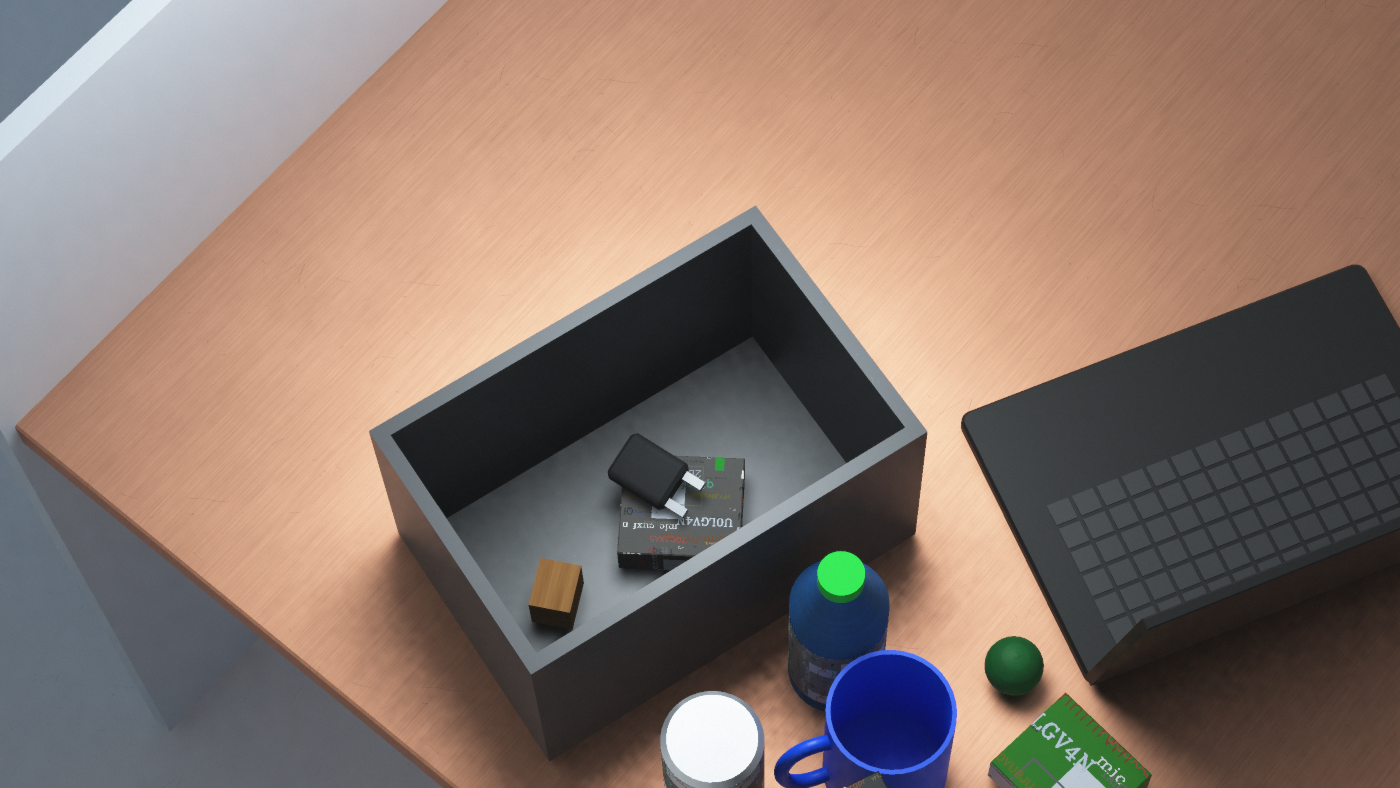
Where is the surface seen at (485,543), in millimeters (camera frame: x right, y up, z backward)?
(-149, -104, -2036)

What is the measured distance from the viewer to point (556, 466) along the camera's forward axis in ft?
6.758

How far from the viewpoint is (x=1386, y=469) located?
2.035m

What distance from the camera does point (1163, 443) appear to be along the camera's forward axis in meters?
2.048

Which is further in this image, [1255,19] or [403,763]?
[403,763]

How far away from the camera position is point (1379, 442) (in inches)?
80.47

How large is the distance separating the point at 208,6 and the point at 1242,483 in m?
0.779

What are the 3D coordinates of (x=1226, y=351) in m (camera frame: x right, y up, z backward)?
(0.374, 0.030, -2.078)

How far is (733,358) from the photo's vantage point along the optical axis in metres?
2.093

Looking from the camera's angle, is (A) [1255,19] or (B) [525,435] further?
(A) [1255,19]

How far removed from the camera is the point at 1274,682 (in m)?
1.983

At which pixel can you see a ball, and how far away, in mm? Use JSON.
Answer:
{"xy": [1014, 665], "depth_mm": 1951}

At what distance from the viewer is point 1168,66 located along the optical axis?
2.195 metres

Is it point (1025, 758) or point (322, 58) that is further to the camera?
point (322, 58)

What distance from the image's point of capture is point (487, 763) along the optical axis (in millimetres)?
1970

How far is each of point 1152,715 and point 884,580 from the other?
0.204m

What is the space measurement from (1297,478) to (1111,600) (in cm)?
16.2

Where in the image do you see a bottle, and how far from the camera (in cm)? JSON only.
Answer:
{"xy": [833, 622], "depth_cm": 186.0}

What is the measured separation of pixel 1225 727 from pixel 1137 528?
0.150 metres
